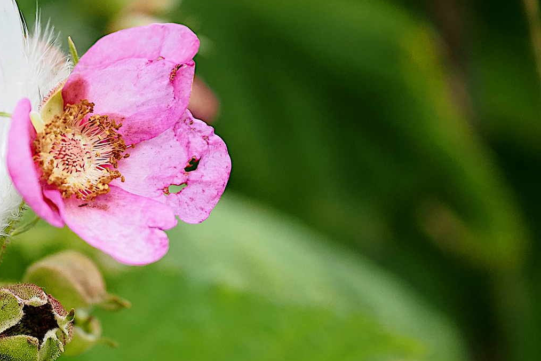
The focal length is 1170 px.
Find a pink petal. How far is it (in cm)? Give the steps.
Position in the image: (137, 79)
Edges: (64, 102), (198, 46)
Size in the image = √((198 - 64)² + (102 - 46)²) = 145 px
Physical size ≈ 2.3 cm
Depth = focal length × physical size / size in the image = 1170 × 2.3 / 145 = 18.6 cm
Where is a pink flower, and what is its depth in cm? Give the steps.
Position in the image: (122, 146)
Edges: (90, 243), (161, 24)
Size in the image = √((161 - 90)² + (243 - 24)²) = 230 px
Physical size ≈ 3.6 cm
Depth = focal length × physical size / size in the image = 1170 × 3.6 / 230 = 18.3 cm
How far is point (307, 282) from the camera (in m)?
0.317
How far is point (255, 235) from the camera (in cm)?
31.1
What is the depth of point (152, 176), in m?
0.186
